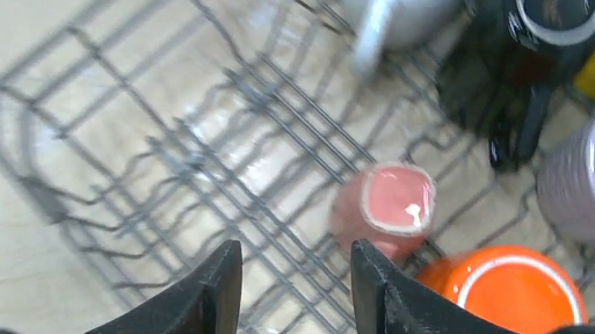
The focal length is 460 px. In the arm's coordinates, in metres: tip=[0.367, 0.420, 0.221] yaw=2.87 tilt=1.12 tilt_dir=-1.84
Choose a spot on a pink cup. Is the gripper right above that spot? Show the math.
Pink cup: pixel (384, 211)
Going straight down, the gripper lands at: (303, 278)
Error right in the picture ≈ 0.047 m
Error up in the picture ≈ 0.033 m
Picture right, in the arm's axes = (cos(yaw), sin(yaw)) = (cos(2.87), sin(2.87)) = (-0.963, 0.268)
Picture up, in the arm's axes = (-sin(yaw), cos(yaw)) = (-0.268, -0.963)
Move = error right · picture right + error up · picture up = 0.047 · (-0.963, 0.268) + 0.033 · (-0.268, -0.963) = (-0.054, -0.019) m
New position = tip + move = (0.367, 0.420) + (-0.054, -0.019) = (0.313, 0.401) m
Distance to move = √((-0.054)² + (-0.019)²) = 0.057 m
Lined up (within 0.02 m)? 0.057 ≥ 0.02, so no
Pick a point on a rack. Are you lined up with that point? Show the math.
Rack: pixel (129, 146)
Going straight down, the gripper lands at: (303, 278)
Error right in the picture ≈ -0.142 m
Error up in the picture ≈ 0.109 m
Picture right, in the arm's axes = (cos(yaw), sin(yaw)) = (cos(2.87), sin(2.87)) = (-0.963, 0.268)
Picture up, in the arm's axes = (-sin(yaw), cos(yaw)) = (-0.268, -0.963)
Move = error right · picture right + error up · picture up = -0.142 · (-0.963, 0.268) + 0.109 · (-0.268, -0.963) = (0.108, -0.143) m
New position = tip + move = (0.367, 0.420) + (0.108, -0.143) = (0.475, 0.277) m
Distance to move = √(0.108² + (-0.143)²) = 0.179 m
Lined up (within 0.02 m)? 0.179 ≥ 0.02, so no
